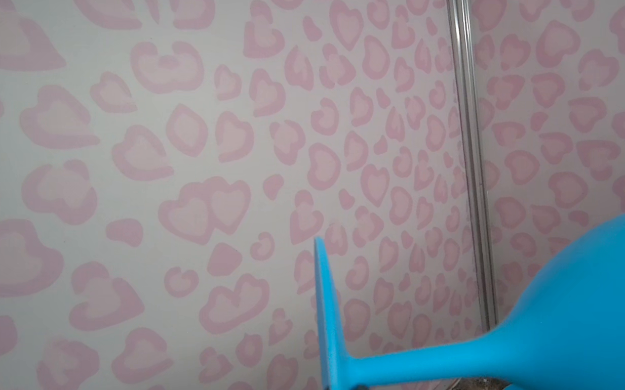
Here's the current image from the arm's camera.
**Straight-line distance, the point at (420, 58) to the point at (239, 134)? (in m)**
~0.423 m

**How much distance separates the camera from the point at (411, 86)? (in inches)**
26.7 in.

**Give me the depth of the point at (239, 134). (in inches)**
Around 19.4 in.

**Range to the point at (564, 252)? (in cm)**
The point at (564, 252) sits about 10.4 cm away.

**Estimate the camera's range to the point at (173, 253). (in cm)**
I'd estimate 44.4 cm.

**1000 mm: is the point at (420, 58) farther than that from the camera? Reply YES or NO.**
NO

